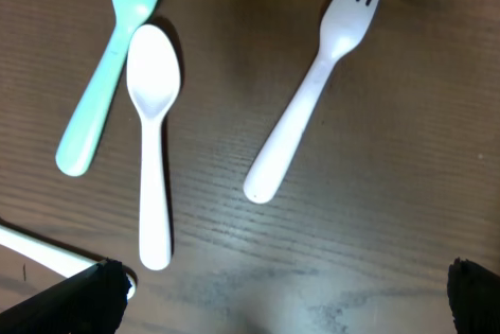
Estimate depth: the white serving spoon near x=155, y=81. 20.7 cm
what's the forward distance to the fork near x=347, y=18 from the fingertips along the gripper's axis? 13.9 cm
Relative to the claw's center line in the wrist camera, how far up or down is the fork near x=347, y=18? up 5.7 cm
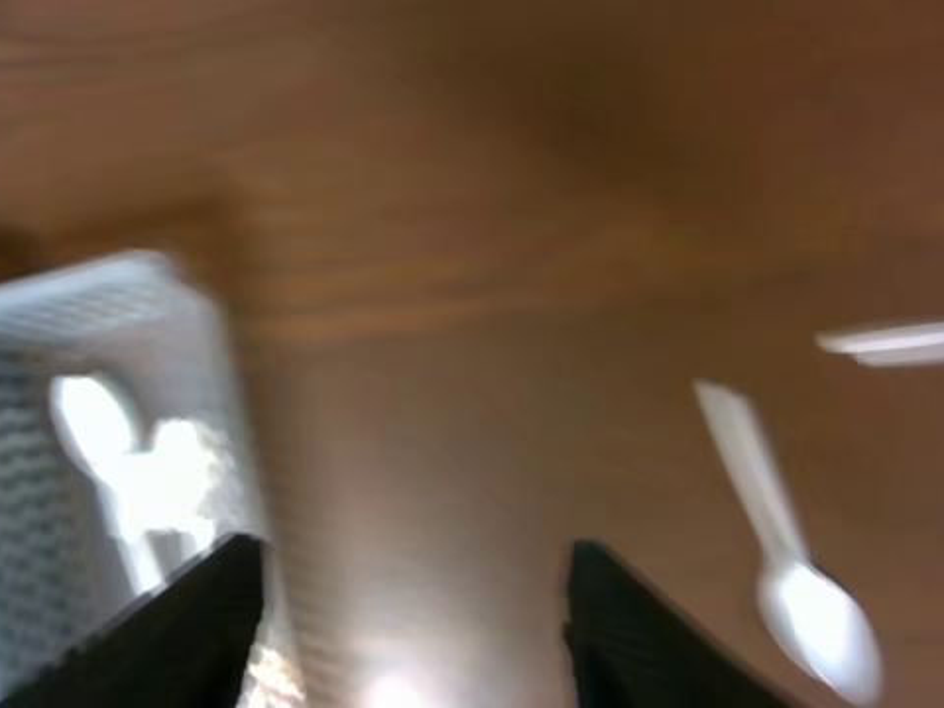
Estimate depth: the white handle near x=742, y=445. 35.8 cm
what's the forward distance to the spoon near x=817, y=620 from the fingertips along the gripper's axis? 18.5 cm
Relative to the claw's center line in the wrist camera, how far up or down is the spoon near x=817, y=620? down 20.8 cm
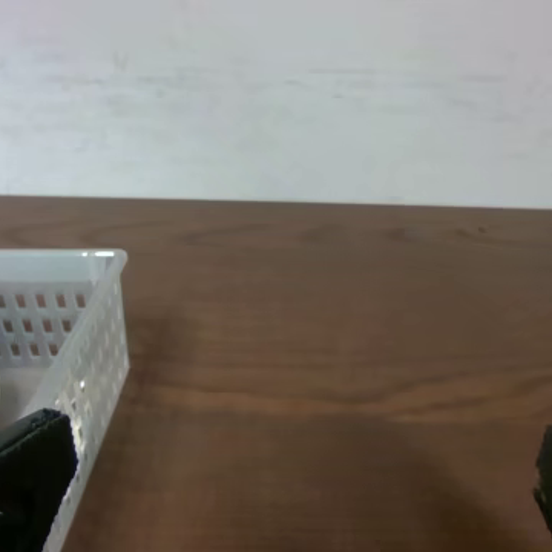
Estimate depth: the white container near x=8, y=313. 33.2 cm
